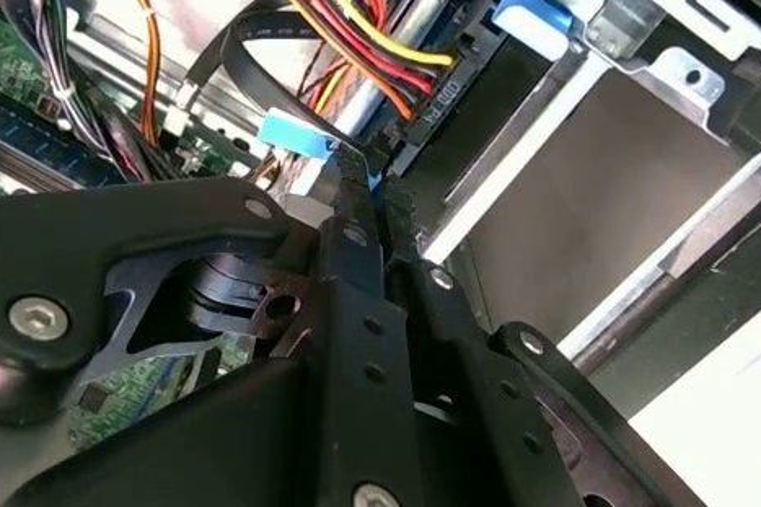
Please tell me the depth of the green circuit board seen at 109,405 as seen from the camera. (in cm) Around 39.3 centimetres.
